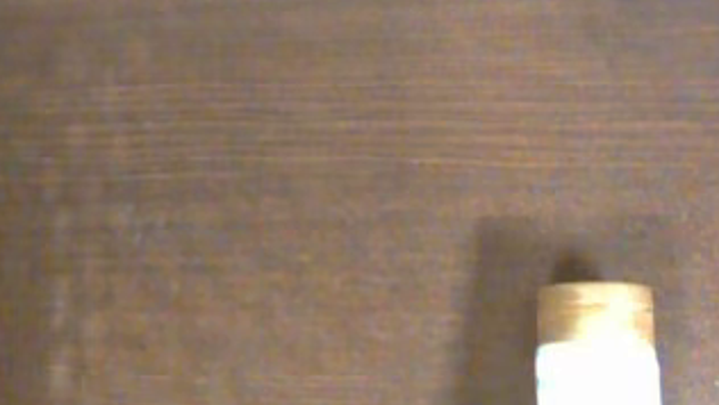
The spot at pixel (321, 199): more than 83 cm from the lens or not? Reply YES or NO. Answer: NO
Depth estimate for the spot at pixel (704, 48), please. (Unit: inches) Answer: The depth is 16.0 in.
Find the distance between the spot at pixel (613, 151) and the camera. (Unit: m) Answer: The spot at pixel (613, 151) sits about 0.395 m away.
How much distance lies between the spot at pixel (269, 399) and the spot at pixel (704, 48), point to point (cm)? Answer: Roughly 28.7 cm in a straight line.
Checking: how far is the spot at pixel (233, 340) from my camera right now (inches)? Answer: I'd say 14.7 in.
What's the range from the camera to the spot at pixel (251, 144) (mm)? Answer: It's about 396 mm away.
